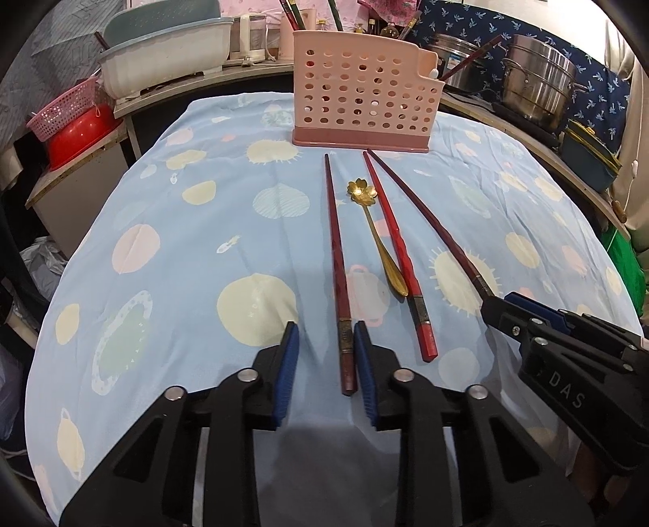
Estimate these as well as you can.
the point at (400, 165) depth (from camera): 10.3 inches
the point at (502, 183) depth: 10.6 inches
depth at the point at (521, 206): 9.3 inches
larger camera distance the point at (441, 227) or the point at (181, 266): The point at (441, 227)
